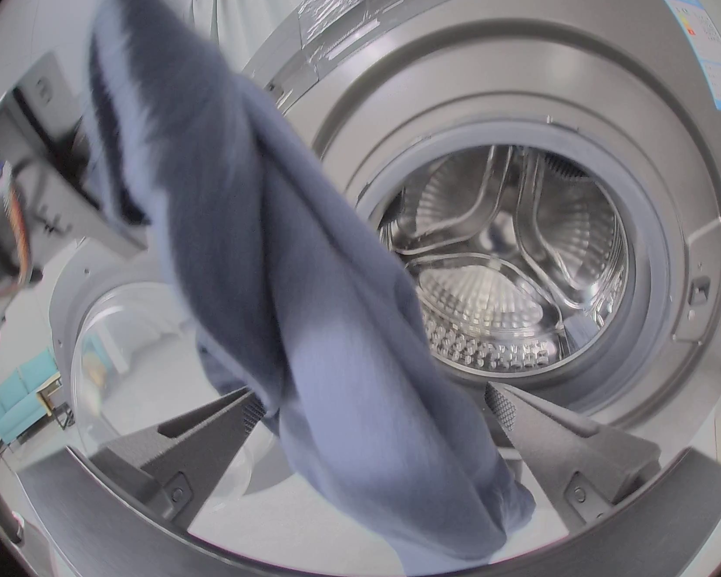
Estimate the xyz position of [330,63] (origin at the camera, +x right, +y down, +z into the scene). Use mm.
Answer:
(-30, -196, 142)

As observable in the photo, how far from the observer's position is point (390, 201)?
0.215 meters

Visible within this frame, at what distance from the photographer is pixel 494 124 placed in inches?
4.42

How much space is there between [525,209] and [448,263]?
199 mm

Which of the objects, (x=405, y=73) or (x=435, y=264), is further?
(x=435, y=264)

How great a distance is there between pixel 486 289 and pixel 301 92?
0.471m

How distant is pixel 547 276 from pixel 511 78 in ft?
1.290

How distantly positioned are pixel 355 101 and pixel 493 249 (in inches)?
14.85

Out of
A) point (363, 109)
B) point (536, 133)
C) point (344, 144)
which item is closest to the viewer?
point (536, 133)

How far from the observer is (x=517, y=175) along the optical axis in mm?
319

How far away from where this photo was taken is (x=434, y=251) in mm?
488

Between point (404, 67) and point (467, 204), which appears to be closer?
point (404, 67)

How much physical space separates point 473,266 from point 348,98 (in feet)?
1.327

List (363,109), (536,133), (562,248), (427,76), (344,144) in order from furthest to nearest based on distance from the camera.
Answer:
(562,248)
(344,144)
(363,109)
(427,76)
(536,133)

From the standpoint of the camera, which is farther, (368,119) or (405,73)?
(368,119)

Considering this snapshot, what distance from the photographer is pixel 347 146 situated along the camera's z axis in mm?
186

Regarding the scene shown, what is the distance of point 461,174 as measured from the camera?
0.380 meters

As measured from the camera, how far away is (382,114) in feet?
0.508

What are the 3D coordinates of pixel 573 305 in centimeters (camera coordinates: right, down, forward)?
(42.4, 4.4, 34.2)

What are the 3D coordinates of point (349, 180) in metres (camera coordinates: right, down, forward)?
(-0.011, -0.104, 0.203)

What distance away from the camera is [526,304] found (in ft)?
1.328

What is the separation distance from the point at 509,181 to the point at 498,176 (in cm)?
2.2

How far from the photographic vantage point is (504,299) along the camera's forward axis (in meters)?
0.425
